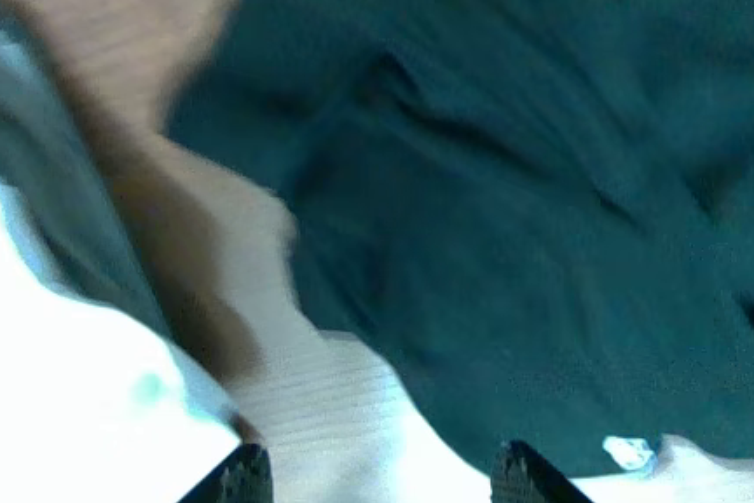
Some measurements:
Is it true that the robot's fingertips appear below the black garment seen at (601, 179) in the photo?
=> Yep.
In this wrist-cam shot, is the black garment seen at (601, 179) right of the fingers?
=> Yep.
